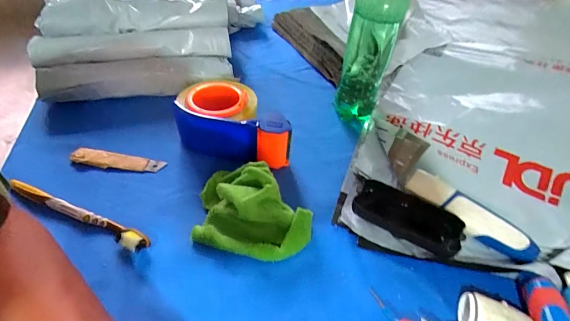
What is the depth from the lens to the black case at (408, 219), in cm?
34.1
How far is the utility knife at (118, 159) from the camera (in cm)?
38.6
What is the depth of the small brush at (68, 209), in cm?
32.4
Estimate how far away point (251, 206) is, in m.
0.301
